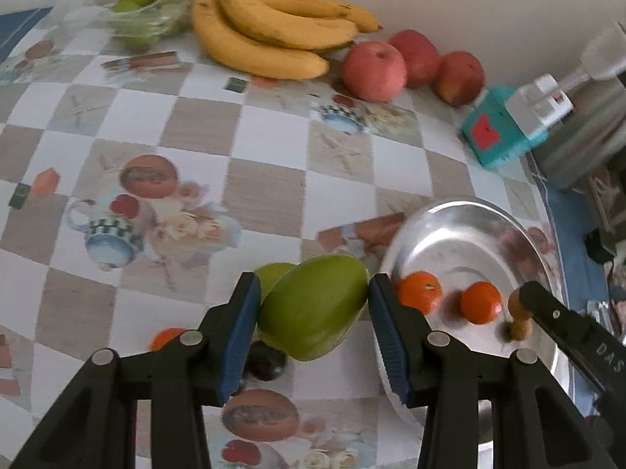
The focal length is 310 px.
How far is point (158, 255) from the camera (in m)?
0.199
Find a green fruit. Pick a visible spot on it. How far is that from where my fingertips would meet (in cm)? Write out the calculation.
Where the fingertips would meet: at (310, 279), depth ≈ 13.1 cm
Green fruit: at (312, 308), depth ≈ 10.3 cm
Ahead = object depth - fingertip depth = 10.3 - 13.1 = -2.8 cm
Right of the fingertips ≈ 0.1 cm
Down from the fingertips ≈ 0.3 cm
Straight-line distance = sqrt(ahead^2 + right^2 + down^2) = sqrt((-2.8)^2 + 0.1^2 + 0.3^2) = 2.8 cm
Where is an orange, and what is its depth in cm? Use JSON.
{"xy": [418, 290], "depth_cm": 21.1}
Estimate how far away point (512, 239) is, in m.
0.270
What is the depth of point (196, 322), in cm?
18.6
